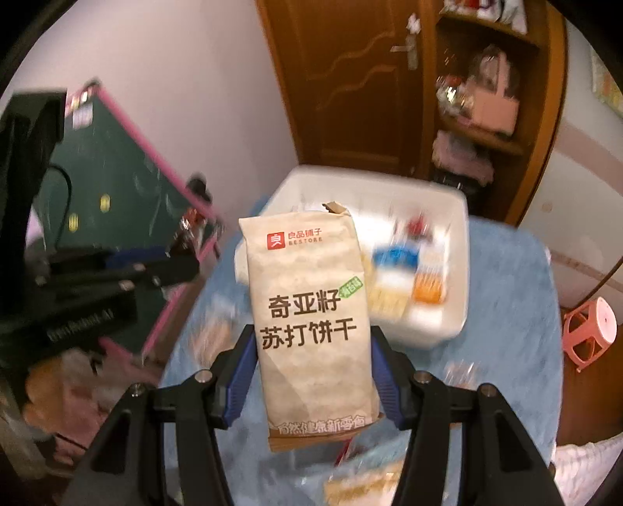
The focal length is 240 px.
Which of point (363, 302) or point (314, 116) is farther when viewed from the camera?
point (314, 116)

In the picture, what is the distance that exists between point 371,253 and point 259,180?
111.1 centimetres

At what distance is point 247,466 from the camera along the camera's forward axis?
234 mm

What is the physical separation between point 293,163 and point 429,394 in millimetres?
1717

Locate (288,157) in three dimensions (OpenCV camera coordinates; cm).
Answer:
(-16.2, -76.0, 150.6)

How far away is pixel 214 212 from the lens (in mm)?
700

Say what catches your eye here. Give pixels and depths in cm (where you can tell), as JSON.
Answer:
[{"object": "beige soda cracker pack", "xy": [312, 311], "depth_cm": 11.1}, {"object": "pink stool", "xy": [590, 331]}]

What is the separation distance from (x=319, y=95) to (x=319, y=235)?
146.1 centimetres

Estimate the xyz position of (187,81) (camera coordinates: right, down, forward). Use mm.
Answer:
(-509, -762, 651)

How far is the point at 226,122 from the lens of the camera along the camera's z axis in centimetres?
93.3

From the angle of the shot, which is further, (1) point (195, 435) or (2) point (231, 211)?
(2) point (231, 211)

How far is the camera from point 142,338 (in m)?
0.524

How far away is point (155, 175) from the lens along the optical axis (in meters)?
0.532

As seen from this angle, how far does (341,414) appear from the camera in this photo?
3.96 inches

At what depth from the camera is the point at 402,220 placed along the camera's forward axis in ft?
1.390

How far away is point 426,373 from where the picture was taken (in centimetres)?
7.5

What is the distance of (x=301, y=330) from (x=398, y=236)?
1.142ft

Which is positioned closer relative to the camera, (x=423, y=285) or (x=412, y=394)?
(x=412, y=394)
